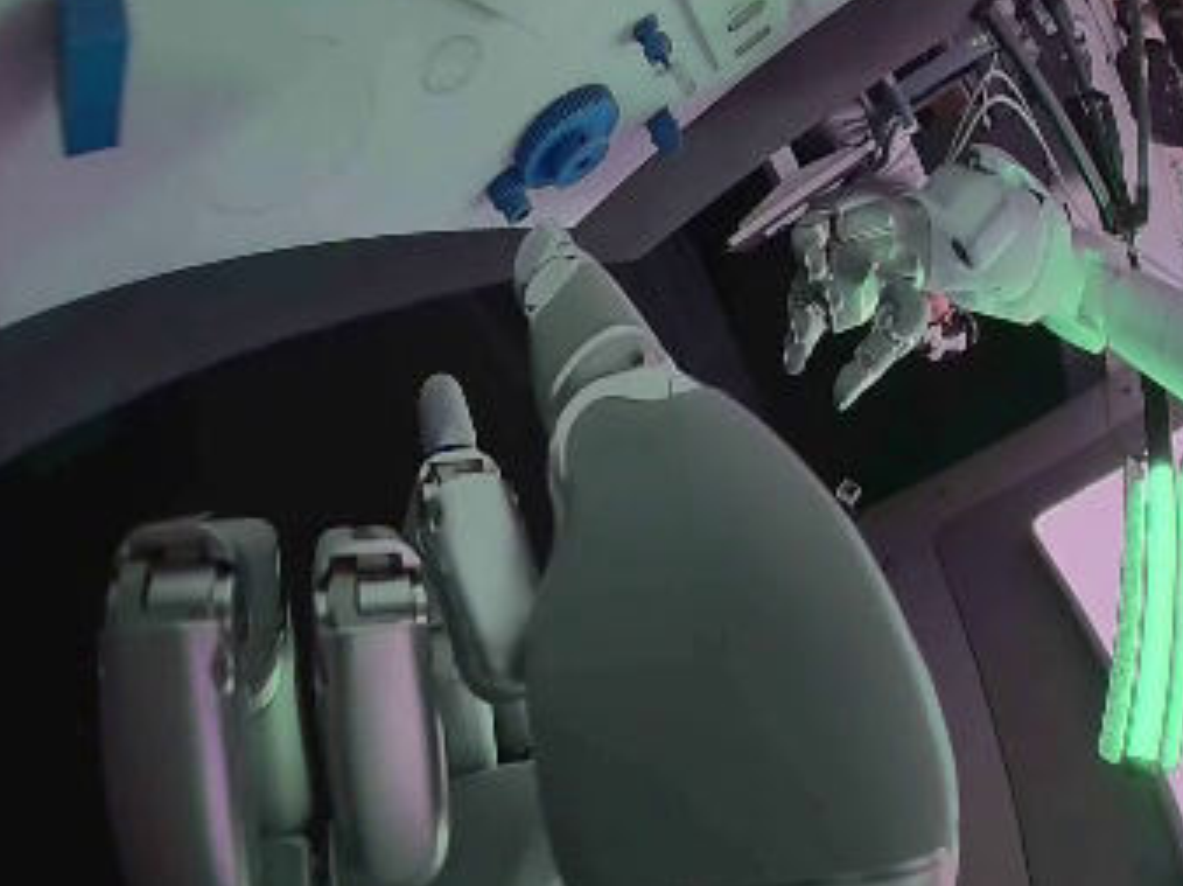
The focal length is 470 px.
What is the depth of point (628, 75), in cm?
21.5
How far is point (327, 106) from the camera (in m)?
0.121
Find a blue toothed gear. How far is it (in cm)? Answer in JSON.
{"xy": [565, 141], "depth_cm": 21.5}
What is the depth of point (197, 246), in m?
0.128
